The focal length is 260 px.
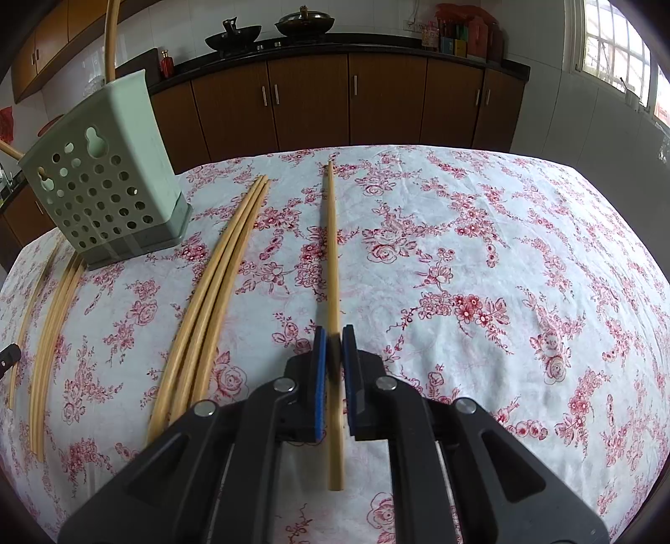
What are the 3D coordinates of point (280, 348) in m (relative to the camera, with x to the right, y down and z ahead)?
(-0.028, 0.040, 0.129)

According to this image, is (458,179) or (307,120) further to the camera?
(307,120)

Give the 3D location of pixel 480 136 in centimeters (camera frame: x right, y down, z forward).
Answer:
(93.0, -86.5, 127.0)

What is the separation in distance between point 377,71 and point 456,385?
1347 mm

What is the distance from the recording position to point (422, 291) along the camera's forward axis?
0.492 ft

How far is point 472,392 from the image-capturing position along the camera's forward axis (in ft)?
0.351

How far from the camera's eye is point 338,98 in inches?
41.62

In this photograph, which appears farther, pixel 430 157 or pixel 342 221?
pixel 430 157

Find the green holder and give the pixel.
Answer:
(100, 188)

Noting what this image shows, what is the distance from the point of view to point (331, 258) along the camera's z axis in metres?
0.164

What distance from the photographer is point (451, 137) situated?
128.1 cm

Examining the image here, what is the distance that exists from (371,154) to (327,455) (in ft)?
0.928

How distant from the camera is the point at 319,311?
143mm

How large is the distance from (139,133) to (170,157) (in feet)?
4.392

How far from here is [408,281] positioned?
0.508 feet

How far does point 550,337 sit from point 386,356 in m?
0.113

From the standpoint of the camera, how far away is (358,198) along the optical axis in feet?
0.698

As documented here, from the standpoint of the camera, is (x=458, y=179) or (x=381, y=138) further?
(x=381, y=138)
